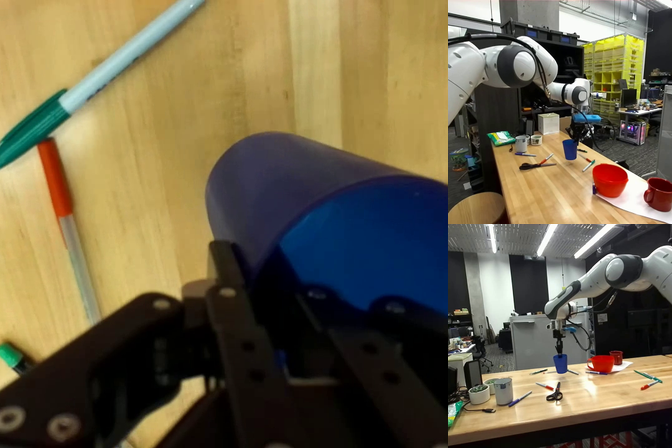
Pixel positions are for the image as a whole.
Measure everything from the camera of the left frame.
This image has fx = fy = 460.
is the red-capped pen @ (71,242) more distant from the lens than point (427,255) yes
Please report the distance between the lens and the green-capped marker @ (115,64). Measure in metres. It's 0.225 metres away.
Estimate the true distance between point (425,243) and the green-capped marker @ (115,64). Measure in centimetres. Roughly 16.2 centimetres.
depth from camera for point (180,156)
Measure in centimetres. Roughly 25.7 centimetres.
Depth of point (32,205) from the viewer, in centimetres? Somewhere near 25.1 centimetres.
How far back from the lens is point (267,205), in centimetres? Approximately 15.3 centimetres.
